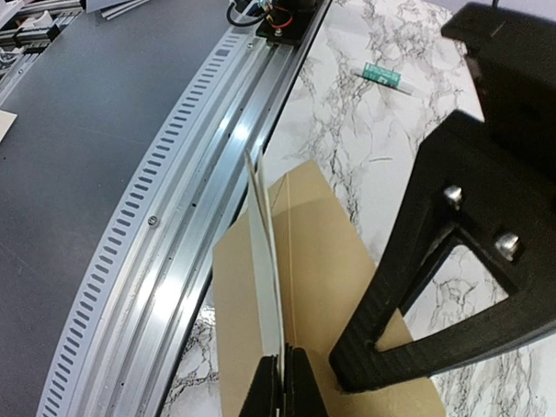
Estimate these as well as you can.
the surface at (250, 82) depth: 37.9 cm
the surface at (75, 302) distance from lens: 27.1 cm
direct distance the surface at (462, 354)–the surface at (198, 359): 24.0 cm
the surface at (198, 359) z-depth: 25.1 cm
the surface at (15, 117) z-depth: 37.6 cm
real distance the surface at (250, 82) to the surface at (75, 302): 32.8 cm
